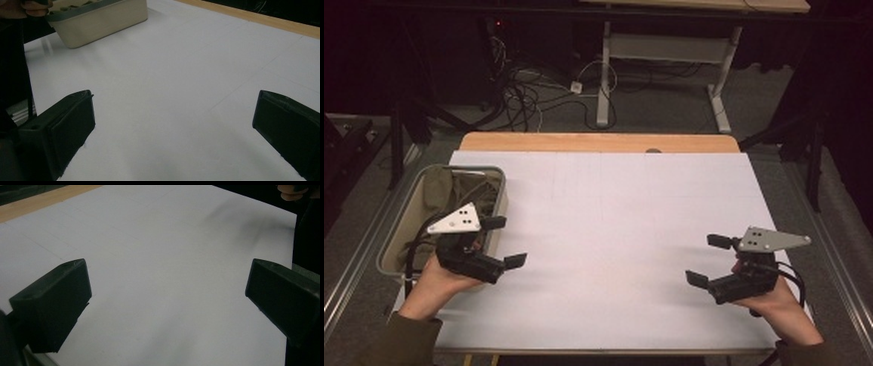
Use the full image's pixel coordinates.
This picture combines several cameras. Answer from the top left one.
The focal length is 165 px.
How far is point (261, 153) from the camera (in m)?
0.185
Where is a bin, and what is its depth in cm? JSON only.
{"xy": [102, 20], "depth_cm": 41.6}
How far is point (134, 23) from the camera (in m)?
0.472
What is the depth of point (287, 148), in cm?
7.0
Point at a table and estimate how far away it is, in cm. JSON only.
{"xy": [263, 19], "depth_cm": 44.5}
